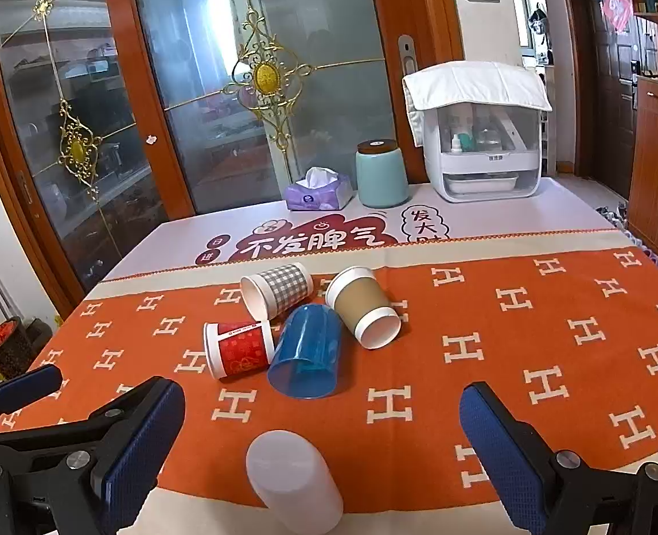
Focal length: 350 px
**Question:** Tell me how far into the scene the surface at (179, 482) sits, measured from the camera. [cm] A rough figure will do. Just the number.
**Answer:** 31

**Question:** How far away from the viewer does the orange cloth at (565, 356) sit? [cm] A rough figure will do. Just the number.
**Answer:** 36

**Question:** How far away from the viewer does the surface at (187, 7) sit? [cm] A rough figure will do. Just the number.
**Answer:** 74

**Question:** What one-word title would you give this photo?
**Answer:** Cups

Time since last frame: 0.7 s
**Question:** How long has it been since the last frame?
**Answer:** 0.7 seconds

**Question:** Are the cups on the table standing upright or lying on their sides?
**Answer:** They are lying on their sides.

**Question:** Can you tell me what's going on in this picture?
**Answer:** Two dark gripper arms reach over a table with a patterned cloth, where several paper and plastic cups lie, with a tissue pack, a lidded container and a clear-fronted storage box behind them.

